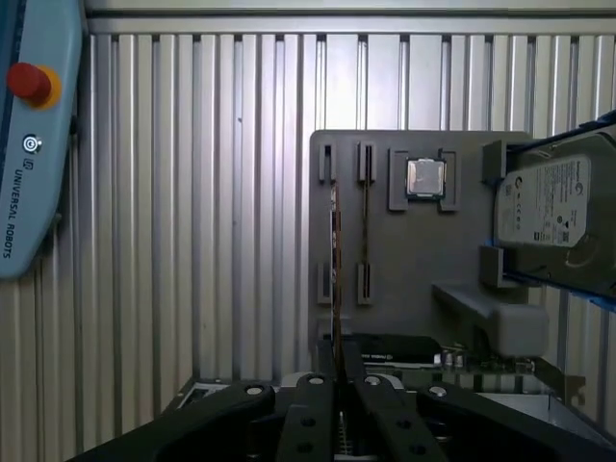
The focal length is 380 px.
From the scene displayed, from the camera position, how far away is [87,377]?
0.37 m

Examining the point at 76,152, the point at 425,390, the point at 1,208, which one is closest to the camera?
the point at 425,390

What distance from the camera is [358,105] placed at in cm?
35.7

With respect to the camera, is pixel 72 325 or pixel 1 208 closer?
pixel 1 208

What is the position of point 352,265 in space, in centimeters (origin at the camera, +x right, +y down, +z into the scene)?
(4.1, 2.8, 35.6)

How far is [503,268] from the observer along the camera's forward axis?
325 mm

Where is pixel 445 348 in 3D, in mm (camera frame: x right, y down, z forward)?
(112, 93, 309)

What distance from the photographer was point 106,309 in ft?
1.21

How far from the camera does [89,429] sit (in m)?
0.38

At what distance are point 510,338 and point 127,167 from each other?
13.72 inches

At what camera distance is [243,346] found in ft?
1.21

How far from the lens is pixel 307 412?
92 millimetres

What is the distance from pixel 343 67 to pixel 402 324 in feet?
0.81

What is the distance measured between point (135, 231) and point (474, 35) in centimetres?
37.2

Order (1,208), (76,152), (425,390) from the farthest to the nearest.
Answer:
(76,152), (1,208), (425,390)

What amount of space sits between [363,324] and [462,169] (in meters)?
0.17

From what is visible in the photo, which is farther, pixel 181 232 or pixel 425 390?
pixel 181 232

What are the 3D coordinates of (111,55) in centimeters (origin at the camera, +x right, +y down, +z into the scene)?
(-19.1, -17.4, 36.4)

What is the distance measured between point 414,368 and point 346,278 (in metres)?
0.10

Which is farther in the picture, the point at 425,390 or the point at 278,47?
the point at 278,47

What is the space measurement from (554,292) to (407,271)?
0.14 metres

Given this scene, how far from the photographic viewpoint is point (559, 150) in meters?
0.26

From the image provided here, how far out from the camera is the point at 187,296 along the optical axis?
36.8 centimetres
